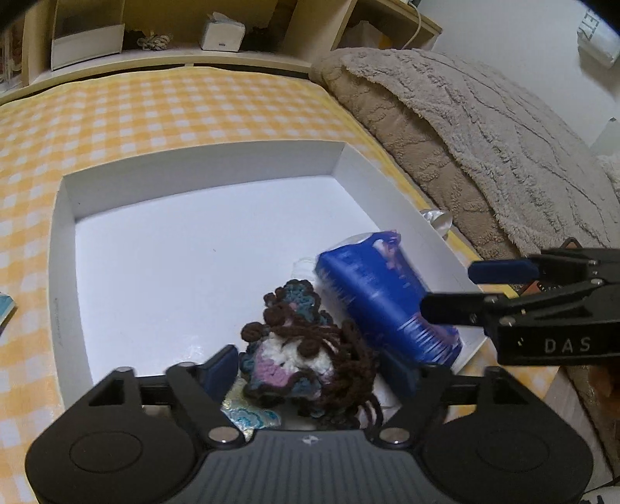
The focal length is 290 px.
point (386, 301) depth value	17.4 cm
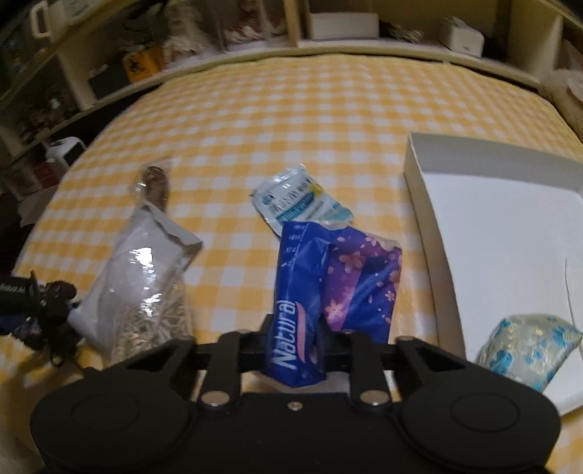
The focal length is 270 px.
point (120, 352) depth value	15.2 cm
